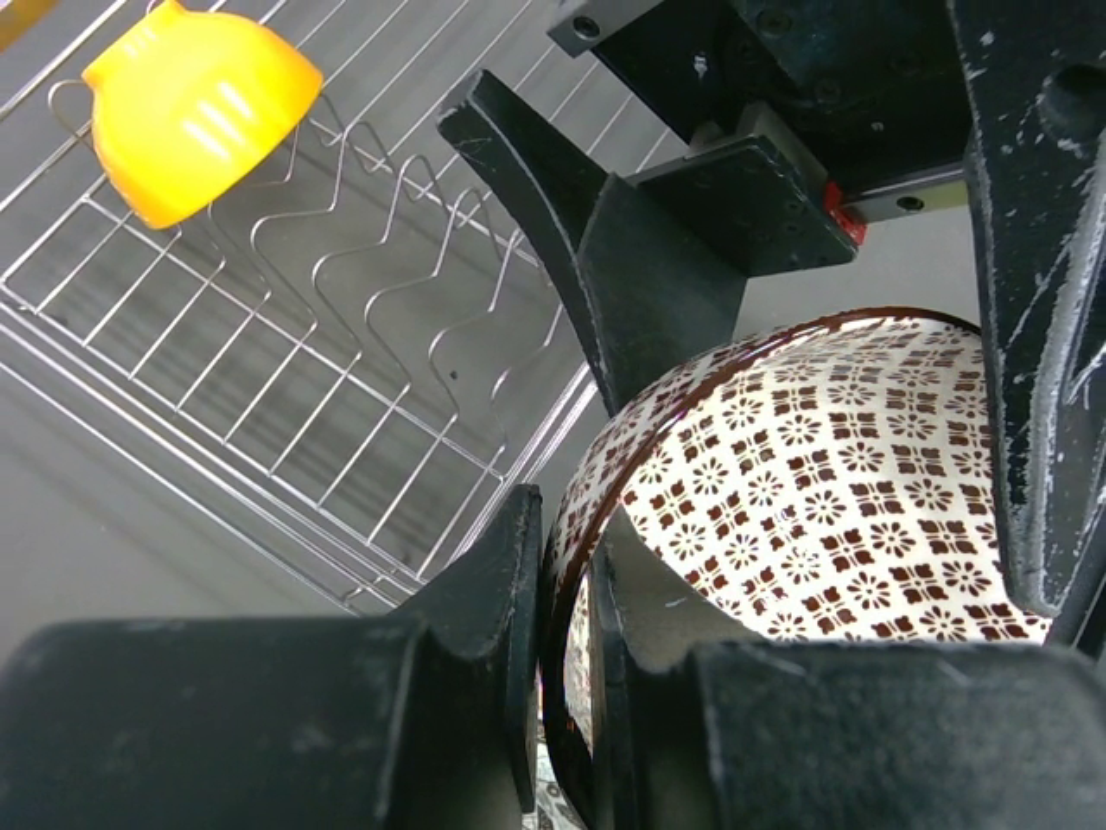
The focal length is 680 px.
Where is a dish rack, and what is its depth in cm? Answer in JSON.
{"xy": [261, 400], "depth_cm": 36.5}
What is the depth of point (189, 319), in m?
0.37
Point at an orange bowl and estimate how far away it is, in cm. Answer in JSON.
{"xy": [199, 104], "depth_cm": 28.2}
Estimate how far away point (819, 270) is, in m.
0.41
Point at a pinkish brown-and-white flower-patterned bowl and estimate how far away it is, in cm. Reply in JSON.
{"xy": [828, 502], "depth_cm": 15.2}
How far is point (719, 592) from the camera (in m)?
0.15
